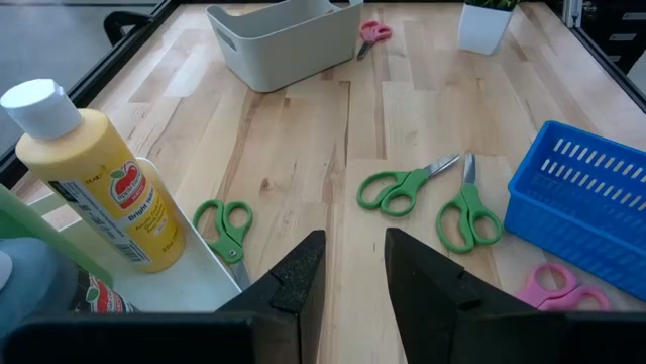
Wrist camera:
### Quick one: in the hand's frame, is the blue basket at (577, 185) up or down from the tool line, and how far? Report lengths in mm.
The gripper should go 53 mm down.

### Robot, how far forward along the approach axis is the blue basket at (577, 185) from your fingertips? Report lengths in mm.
201 mm.

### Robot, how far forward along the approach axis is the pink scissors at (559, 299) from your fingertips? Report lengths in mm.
110 mm.

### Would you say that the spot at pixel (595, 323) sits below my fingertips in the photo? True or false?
True.

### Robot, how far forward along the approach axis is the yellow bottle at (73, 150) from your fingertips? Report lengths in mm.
77 mm.

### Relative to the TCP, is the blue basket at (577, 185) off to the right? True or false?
True.

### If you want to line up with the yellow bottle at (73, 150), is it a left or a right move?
That's left.

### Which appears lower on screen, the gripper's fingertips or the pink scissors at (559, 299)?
In the camera image, the pink scissors at (559, 299) appears lower than the gripper's fingertips.

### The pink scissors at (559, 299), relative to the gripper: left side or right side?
That's right.

